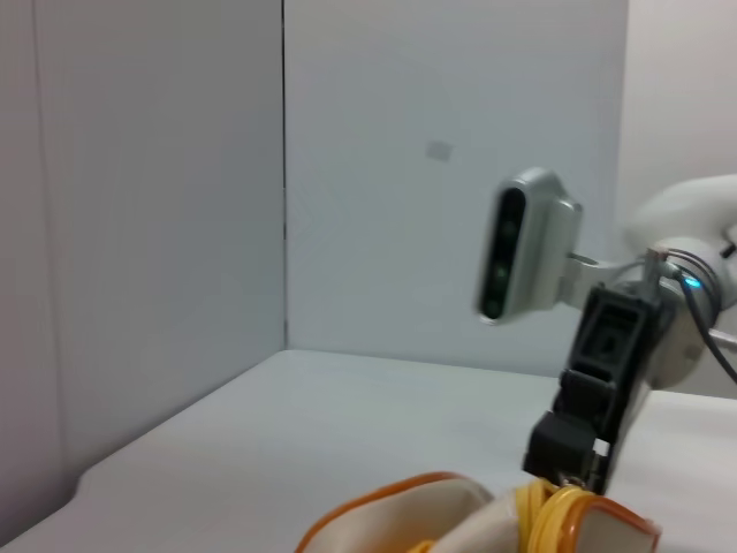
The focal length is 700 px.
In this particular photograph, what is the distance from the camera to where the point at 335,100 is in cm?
87.2

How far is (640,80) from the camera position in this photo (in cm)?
112.2

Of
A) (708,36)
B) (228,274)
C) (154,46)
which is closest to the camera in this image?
(154,46)

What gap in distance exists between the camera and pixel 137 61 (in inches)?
24.62

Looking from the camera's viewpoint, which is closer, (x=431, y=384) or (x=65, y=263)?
(x=65, y=263)

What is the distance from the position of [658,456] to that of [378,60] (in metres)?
0.533

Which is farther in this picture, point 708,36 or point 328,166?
point 708,36

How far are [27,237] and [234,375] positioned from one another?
0.347 meters

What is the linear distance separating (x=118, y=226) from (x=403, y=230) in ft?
1.226

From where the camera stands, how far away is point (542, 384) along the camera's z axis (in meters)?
0.819

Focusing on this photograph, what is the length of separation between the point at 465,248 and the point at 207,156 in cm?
32.5

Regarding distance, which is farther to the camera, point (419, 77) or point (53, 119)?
point (419, 77)

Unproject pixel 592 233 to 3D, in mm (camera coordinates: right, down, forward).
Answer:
(266, -53, 811)

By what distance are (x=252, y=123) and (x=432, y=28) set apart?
0.237 metres

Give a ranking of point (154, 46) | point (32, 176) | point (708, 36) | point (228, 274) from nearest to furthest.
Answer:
1. point (32, 176)
2. point (154, 46)
3. point (228, 274)
4. point (708, 36)

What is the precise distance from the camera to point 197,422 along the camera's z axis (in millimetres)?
691

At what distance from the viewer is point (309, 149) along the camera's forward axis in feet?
2.928

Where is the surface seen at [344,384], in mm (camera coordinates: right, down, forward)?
(-18, 121, 810)

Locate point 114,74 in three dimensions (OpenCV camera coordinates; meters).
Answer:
(-0.208, -0.174, 0.598)

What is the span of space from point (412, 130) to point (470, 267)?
181 millimetres

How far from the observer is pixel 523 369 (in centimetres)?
86.1

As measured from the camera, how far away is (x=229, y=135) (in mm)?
778

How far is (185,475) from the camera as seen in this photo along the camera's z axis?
1.915ft
